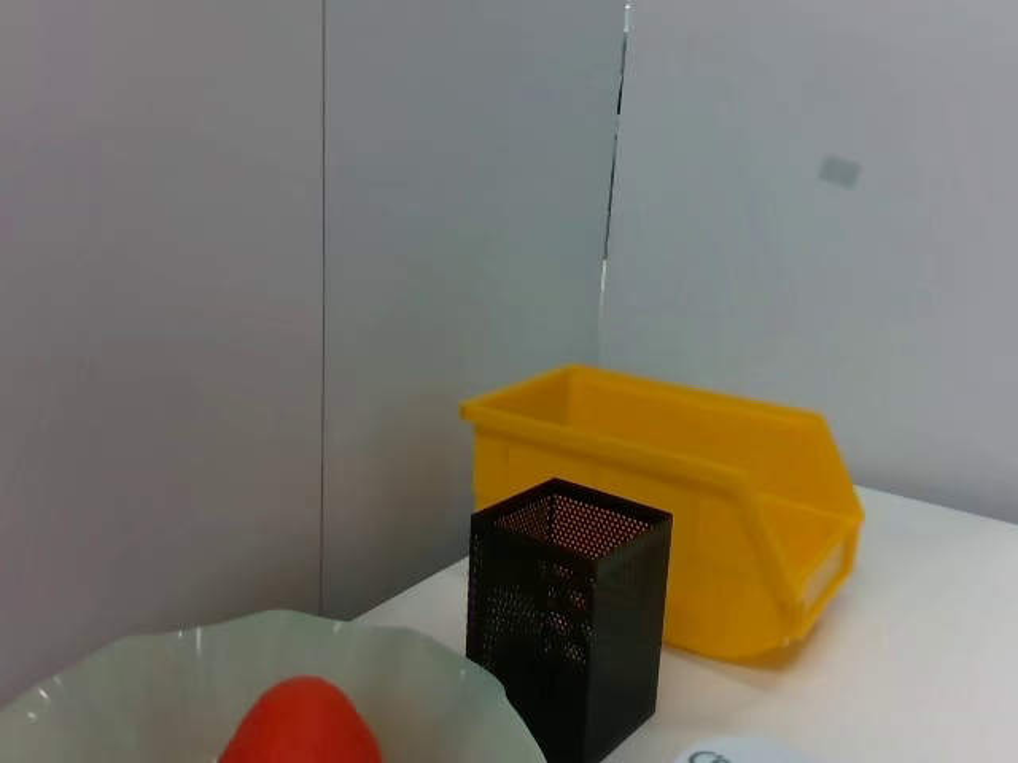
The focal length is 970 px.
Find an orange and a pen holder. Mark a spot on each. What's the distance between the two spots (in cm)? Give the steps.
Orange: at (304, 727), depth: about 36.4 cm
Pen holder: at (565, 630), depth: about 42.8 cm
Gap in the image plane: about 10.4 cm
Depth gap = 42.8 - 36.4 = 6.4 cm
Straight-line distance = sqrt(gap in the image plane^2 + depth gap^2) = sqrt(10.4^2 + 6.4^2) = 12.2 cm
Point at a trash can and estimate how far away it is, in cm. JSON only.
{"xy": [686, 491], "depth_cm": 51.7}
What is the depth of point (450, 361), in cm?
70.0
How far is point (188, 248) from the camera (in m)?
0.476
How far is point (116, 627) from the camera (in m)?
0.486
